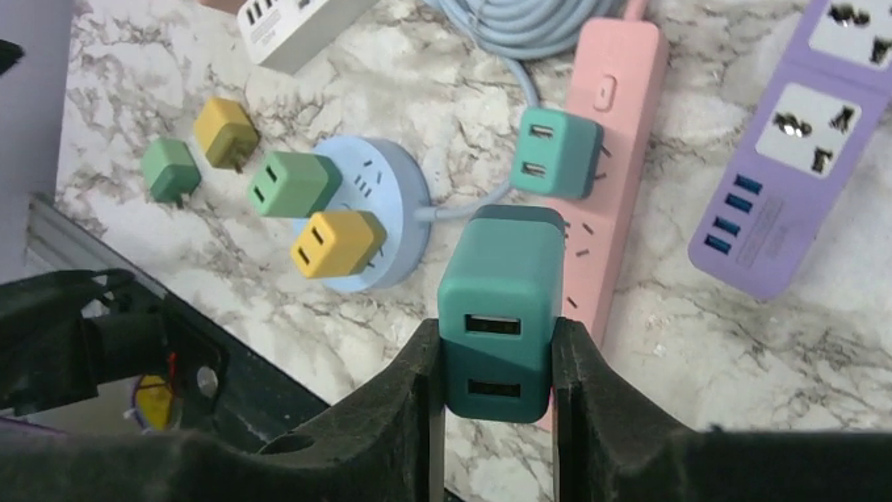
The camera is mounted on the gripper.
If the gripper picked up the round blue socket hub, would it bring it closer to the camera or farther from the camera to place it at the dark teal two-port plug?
closer

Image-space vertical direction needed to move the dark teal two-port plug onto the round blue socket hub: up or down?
up

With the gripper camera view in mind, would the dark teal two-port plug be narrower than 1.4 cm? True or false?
false

